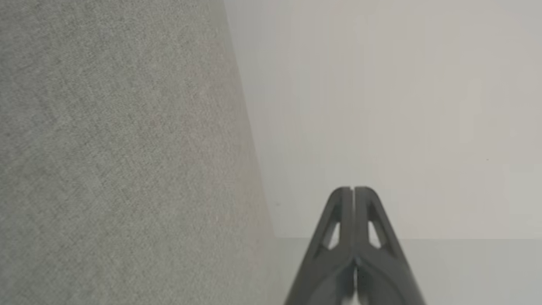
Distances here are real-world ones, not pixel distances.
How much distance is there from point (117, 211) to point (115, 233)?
1.1 cm

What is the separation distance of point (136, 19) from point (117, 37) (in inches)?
0.89

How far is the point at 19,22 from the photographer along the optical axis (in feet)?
0.543

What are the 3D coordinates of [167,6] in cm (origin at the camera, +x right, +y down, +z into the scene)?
(-6.7, -9.7, 27.0)

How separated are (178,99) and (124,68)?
0.059 m

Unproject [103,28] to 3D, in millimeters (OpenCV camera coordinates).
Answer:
(-82, -63, 210)

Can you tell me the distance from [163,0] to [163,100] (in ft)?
0.220

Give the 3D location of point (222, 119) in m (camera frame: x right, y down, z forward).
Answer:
(-0.041, -0.030, 0.357)

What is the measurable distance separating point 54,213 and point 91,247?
0.094 ft

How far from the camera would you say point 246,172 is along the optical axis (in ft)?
1.408

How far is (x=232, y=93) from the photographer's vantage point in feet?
1.287

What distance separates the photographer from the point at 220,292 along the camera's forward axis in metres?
0.351

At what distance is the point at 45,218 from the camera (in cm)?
18.1

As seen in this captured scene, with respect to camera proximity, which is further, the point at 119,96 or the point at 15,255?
the point at 119,96

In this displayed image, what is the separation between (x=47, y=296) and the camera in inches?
7.25

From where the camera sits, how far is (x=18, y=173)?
16.9cm

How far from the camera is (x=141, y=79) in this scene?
24.0 cm

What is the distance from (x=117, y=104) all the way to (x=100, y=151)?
2.7 cm

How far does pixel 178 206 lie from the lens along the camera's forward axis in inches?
10.97
